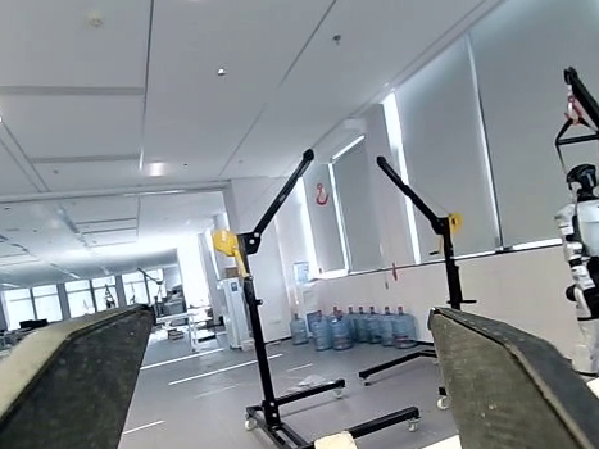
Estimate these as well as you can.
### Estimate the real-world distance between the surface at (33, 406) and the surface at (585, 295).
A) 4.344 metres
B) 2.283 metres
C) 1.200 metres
B) 2.283 metres

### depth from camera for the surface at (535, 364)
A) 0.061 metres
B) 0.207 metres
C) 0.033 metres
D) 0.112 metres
A) 0.061 metres

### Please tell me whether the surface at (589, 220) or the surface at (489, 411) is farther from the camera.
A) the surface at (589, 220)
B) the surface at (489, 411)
A) the surface at (589, 220)

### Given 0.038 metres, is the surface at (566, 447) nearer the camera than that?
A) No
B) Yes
A) No

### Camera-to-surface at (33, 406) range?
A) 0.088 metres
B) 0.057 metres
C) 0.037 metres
B) 0.057 metres

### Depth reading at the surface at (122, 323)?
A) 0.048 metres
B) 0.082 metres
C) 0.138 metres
B) 0.082 metres

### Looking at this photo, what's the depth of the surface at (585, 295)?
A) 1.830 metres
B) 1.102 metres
A) 1.830 metres

